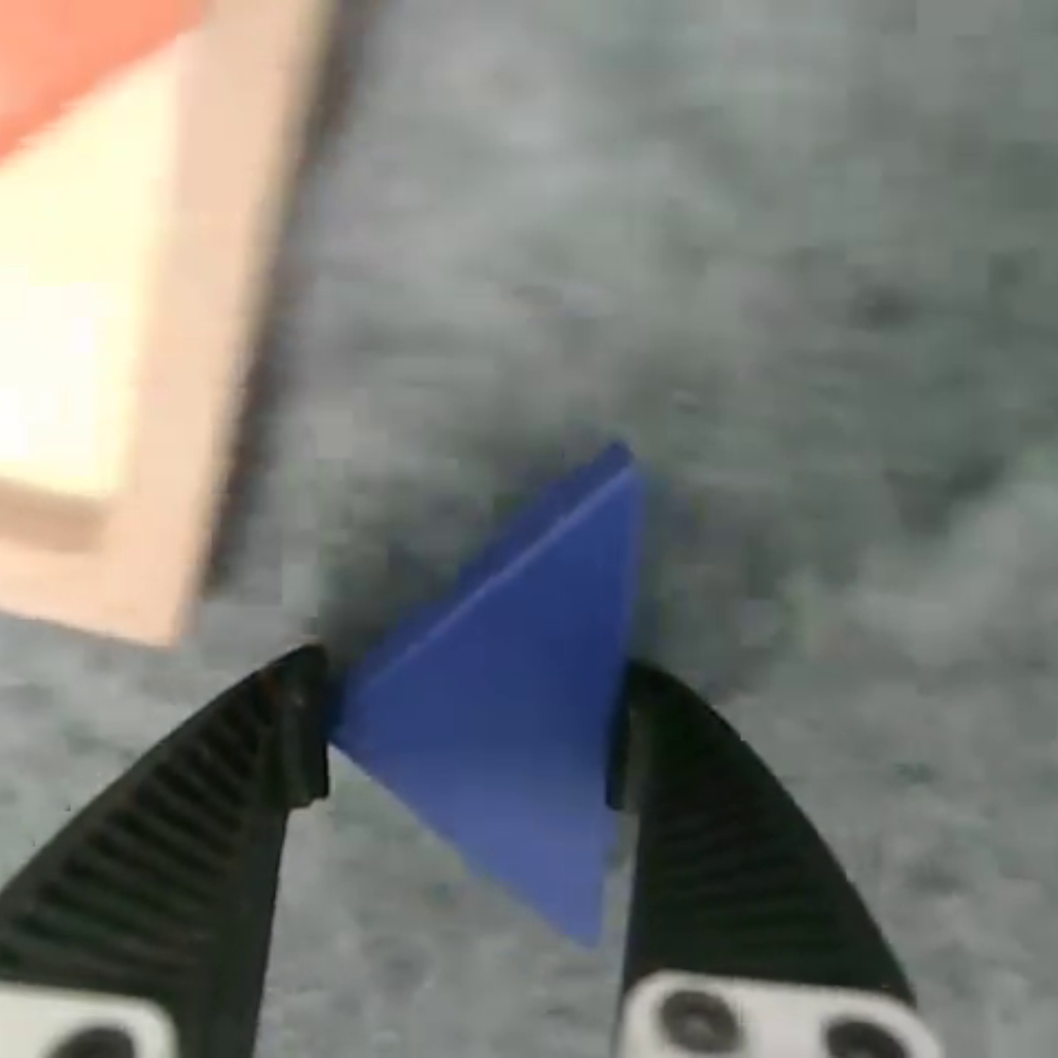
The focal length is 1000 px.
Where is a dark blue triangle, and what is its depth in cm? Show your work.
Location: (512, 730)
Opposite edges: (349, 670), (624, 696)
Size in the image = √((624 - 349)² + (696 - 670)²) = 276 px
Real size ≈ 3.1 cm
Distance from the camera = focal length · real size / size in the image = 1000 · 3.1 / 276 = 11.2 cm
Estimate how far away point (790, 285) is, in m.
0.100
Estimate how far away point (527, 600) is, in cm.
10.6
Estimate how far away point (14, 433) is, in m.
0.106
